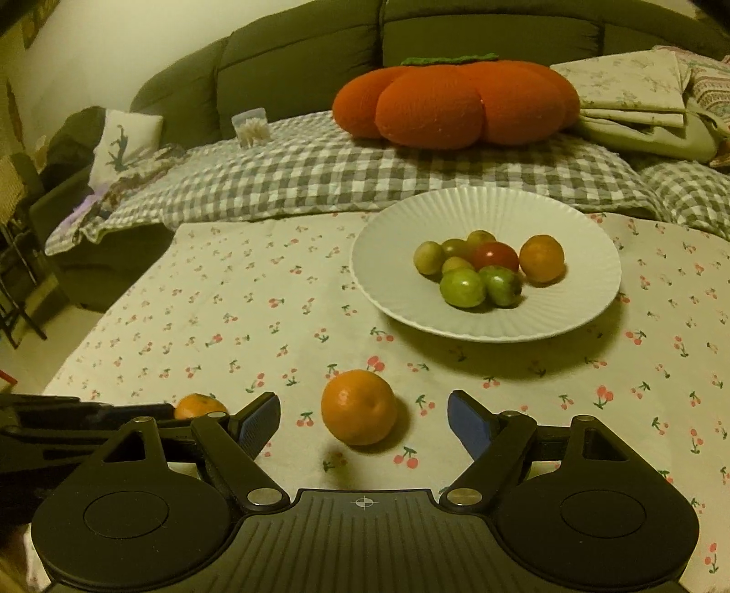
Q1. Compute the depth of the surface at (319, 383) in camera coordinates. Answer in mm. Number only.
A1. 222

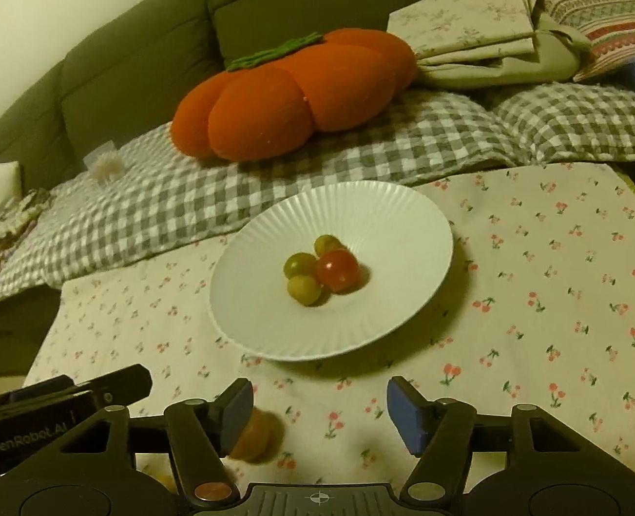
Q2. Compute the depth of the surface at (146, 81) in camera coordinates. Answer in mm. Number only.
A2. 838

